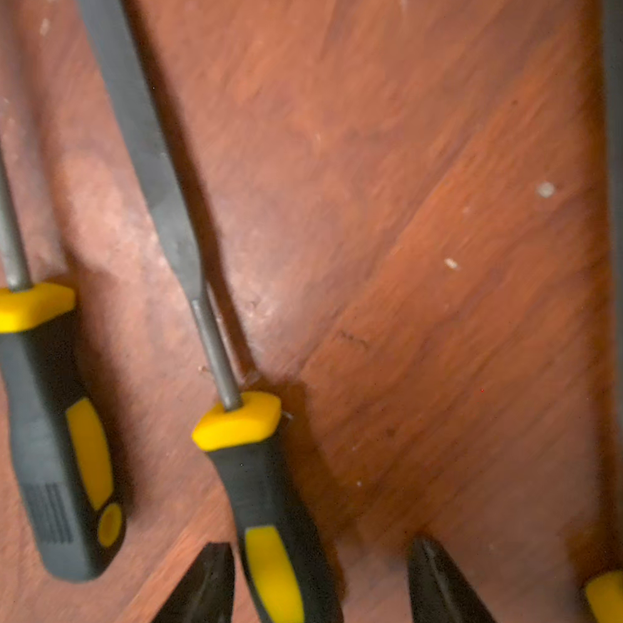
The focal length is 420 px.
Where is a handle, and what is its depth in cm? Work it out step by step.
Position in the image: (287, 571)
Edges: (239, 546), (314, 524)
Apparent size = √((314 − 239)² + (546 − 524)²) = 78 px
True size ≈ 1.6 cm
Distance = focal length × true size ÷ apparent size = 420 × 1.6 ÷ 78 = 8.6 cm
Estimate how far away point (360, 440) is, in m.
0.087
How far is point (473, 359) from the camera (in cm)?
7.9
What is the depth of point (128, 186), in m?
0.077
